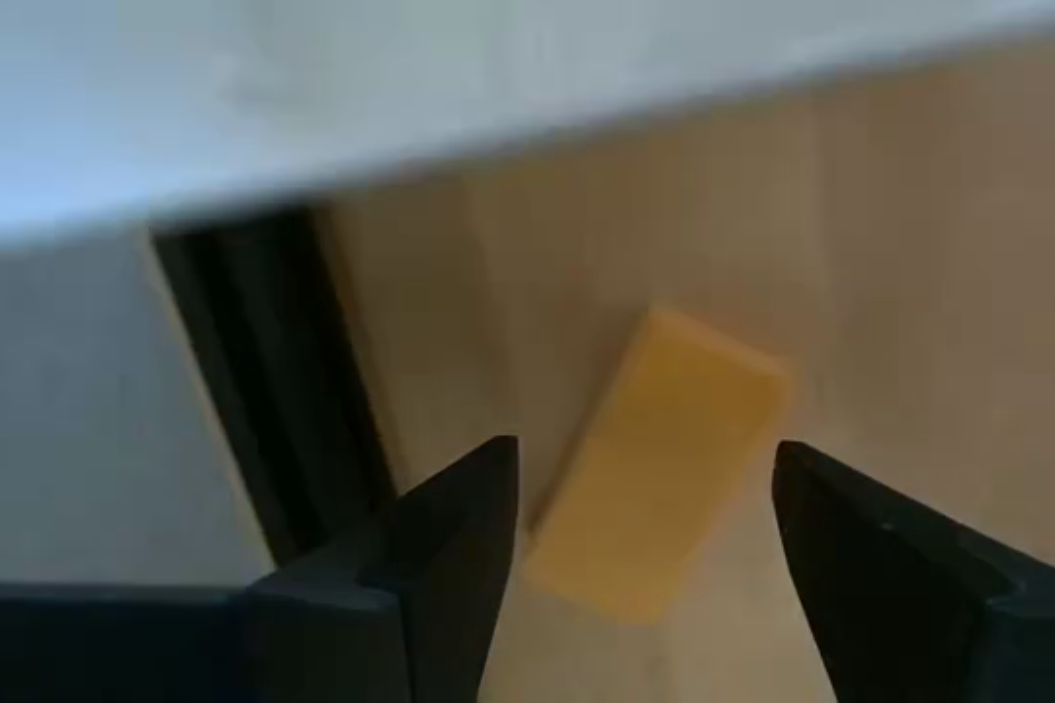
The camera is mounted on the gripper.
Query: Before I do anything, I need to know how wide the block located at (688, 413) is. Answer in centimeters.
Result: The block located at (688, 413): about 3.4cm.
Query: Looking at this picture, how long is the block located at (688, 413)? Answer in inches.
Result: About 2.6in, I think.
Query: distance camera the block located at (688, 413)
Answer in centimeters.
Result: Roughly 12.9cm from the viewpoint.
